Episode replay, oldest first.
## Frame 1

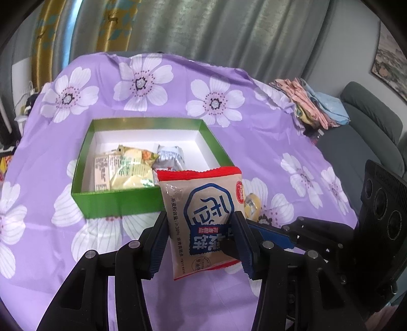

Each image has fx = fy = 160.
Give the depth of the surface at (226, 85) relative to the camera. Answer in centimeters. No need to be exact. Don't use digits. fifty-five centimetres
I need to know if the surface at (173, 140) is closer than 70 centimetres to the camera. yes
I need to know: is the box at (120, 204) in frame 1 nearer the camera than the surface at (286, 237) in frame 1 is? no
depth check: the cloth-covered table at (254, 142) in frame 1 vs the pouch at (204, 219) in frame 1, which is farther the cloth-covered table
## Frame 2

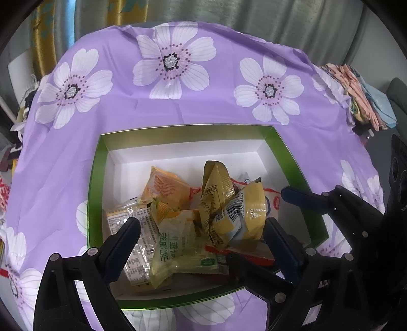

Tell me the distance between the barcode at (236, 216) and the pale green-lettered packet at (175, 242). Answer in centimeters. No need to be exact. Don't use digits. six centimetres
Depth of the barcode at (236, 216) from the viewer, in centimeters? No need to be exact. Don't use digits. eleven centimetres
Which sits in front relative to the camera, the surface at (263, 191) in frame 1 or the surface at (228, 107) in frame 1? the surface at (263, 191) in frame 1
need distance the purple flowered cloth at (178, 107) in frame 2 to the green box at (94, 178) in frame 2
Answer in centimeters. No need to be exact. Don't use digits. twenty-five centimetres
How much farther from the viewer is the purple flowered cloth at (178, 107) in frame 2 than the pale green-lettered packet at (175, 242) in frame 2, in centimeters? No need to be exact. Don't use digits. twenty centimetres
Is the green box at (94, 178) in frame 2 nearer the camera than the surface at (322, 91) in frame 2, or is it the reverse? the green box at (94, 178) in frame 2
